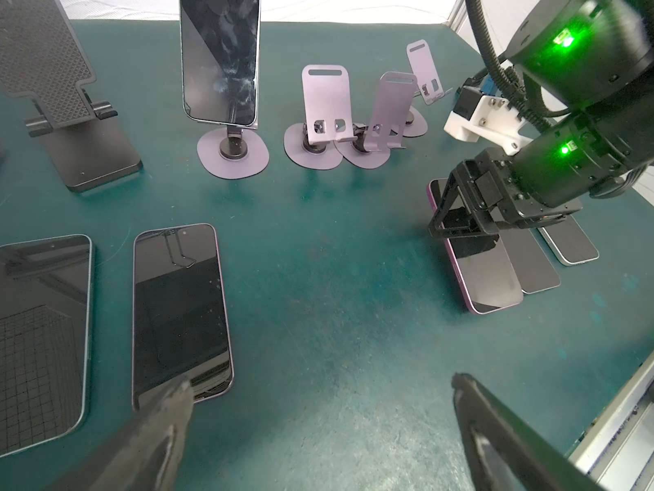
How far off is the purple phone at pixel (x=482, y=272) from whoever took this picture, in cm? 31.4 cm or so.
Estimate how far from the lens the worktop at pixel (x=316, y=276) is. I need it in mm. I'd say 288 mm.
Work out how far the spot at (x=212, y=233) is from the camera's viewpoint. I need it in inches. About 10.9 in from the camera.
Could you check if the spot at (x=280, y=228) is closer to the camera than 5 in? no
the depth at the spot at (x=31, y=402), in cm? Close to 18.7 cm.
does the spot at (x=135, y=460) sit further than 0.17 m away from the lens no
